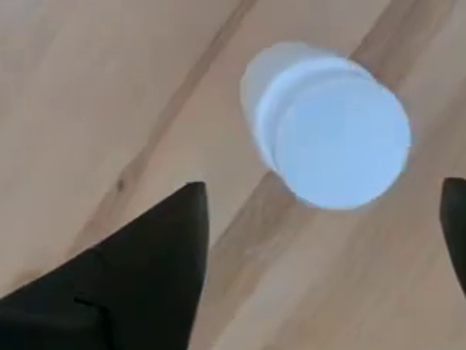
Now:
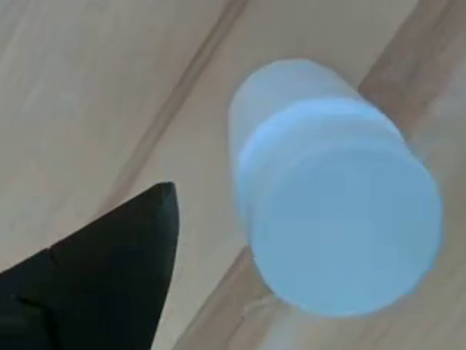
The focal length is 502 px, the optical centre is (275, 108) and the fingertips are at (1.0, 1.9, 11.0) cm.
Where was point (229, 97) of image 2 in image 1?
[240, 72]
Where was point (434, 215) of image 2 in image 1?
[402, 134]
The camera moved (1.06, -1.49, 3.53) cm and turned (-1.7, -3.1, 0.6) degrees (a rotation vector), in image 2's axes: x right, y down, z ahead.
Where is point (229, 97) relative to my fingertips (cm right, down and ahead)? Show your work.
In image 1: (240, 72)
Lens distortion: small
Corrected for the turn = (240, 72) rotated by (1.7, 3.1, -0.6) degrees = (267, 57)
Parallax in y = 57 - 97 = -40 px
Pixels from centre = 57 - 108 = -51 px
Depth = (focal length * move down - pixels from centre * move ahead) / parallax = (502 * (-1.49) - (-51) * 3.53) / (-40) = (-747.98 - (-180.03)) / (-40) = -567.95 / (-40) = 14.2 cm
Right of the camera = (x - centre x) * depth / focal length = (229 - 275) * 14.2 / 502 = -1.3 cm
Down from the camera = (y - centre y) * depth / focal length = (97 - 108) * 14.2 / 502 = -0.3 cm
From the fingertips = (right, down, depth) - fingertips = (-1.3, -0.3, 14.2) - (1.0, 1.9, 11.0) = (-2.3, -2.2, 3.2) cm
Would the fingertips close on that exact spot? no
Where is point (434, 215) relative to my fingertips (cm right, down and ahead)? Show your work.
In image 1: (402, 134)
Lens distortion: small
Corrected for the turn = (402, 134) rotated by (1.7, 3.1, -0.6) degrees = (431, 118)
Parallax in y = 118 - 215 = -97 px
Pixels from centre = 118 - 108 = 10 px
Depth = (focal length * move down - pixels from centre * move ahead) / parallax = (502 * (-1.49) - 10 * 3.53) / (-97) = (-747.98 - 35.3) / (-97) = -783.28 / (-97) = 8.1 cm
Right of the camera = (x - centre x) * depth / focal length = (434 - 275) * 8.1 / 502 = 2.6 cm
Down from the camera = (y - centre y) * depth / focal length = (215 - 108) * 8.1 / 502 = 1.7 cm
From the fingertips = (right, down, depth) - fingertips = (2.6, 1.7, 8.1) - (1.0, 1.9, 11.0) = (1.6, -0.2, -2.9) cm
Would the fingertips close on that exact spot? maybe
